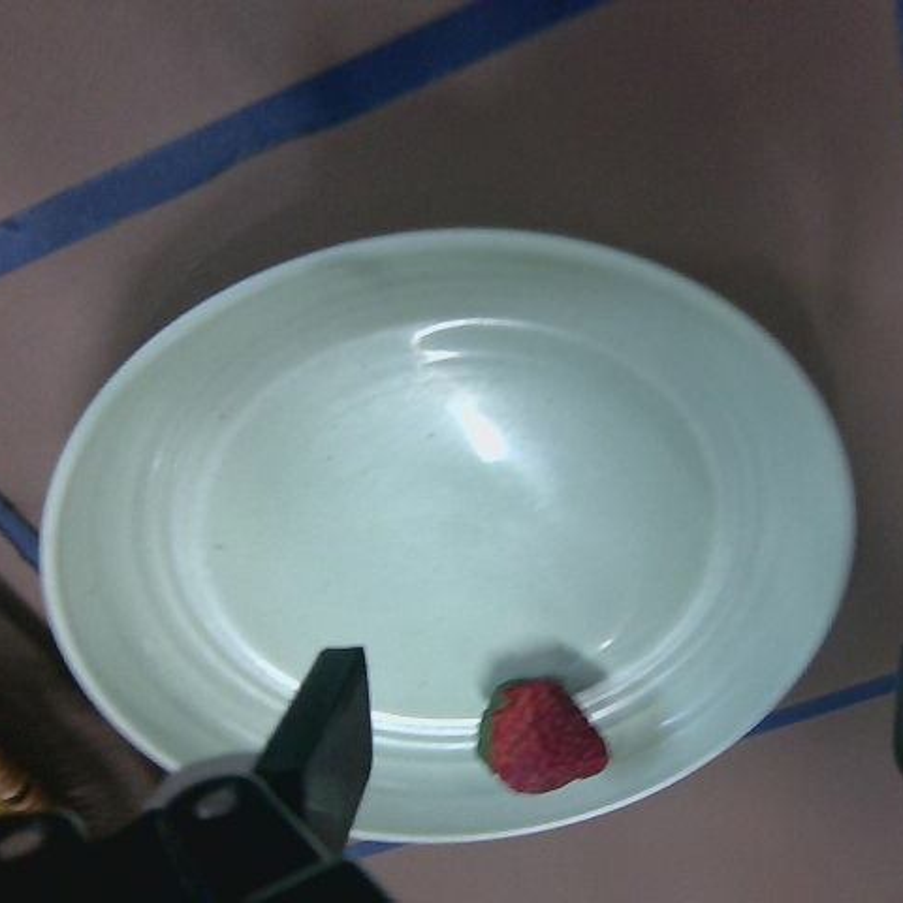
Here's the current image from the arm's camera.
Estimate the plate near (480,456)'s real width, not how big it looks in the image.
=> I'd estimate 194 millimetres.
